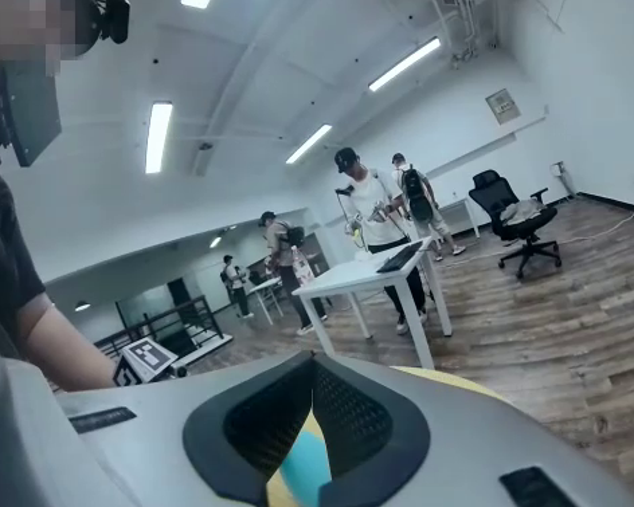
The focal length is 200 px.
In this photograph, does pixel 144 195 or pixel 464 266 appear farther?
pixel 144 195

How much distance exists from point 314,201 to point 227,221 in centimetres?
281.9

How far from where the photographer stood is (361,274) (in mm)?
1207

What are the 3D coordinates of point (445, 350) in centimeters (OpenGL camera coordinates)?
(96.1, -73.3, -130.4)

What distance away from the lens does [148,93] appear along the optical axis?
1851 millimetres

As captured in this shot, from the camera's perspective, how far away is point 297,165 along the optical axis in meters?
5.86

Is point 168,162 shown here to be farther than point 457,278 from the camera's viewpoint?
Yes

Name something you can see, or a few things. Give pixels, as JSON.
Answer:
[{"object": "bottle", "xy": [306, 471]}]

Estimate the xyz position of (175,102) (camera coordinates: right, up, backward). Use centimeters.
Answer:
(-215.6, 230.2, -224.6)

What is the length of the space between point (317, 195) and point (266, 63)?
4.13 metres

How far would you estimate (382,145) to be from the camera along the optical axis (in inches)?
171.90

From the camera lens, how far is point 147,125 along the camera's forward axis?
2348mm

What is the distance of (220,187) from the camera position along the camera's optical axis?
4449 mm

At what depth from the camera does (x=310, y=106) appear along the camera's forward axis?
11.741ft

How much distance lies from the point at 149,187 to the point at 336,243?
5074 mm

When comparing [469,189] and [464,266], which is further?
[469,189]

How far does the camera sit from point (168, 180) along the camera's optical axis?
3599mm

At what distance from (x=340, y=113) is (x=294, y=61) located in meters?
1.68
